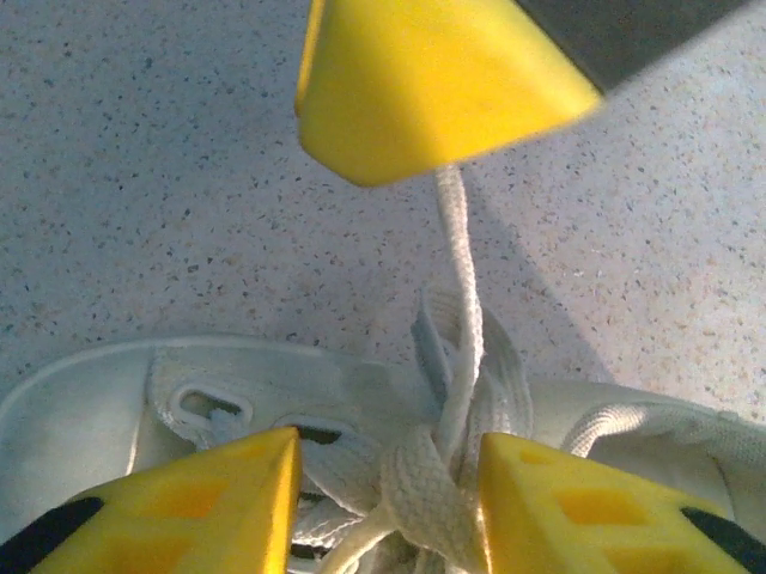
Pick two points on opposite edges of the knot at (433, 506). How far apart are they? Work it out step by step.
True span ~ 1.4 cm
Edges: (395, 527), (460, 493)
Span in pixels = sqrt((460 - 395)**2 + (527 - 493)**2) = 73 px
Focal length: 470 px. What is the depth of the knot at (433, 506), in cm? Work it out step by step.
Distance from the camera = focal length * true span / span in pixels = 470 * 1.4 / 73 = 9.0 cm
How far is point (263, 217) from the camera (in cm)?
21.4
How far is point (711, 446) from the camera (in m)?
0.125
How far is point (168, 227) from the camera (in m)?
0.205
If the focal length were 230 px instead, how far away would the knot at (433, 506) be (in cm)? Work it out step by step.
Distance from the camera = focal length * true span / span in pixels = 230 * 1.4 / 73 = 4.4 cm
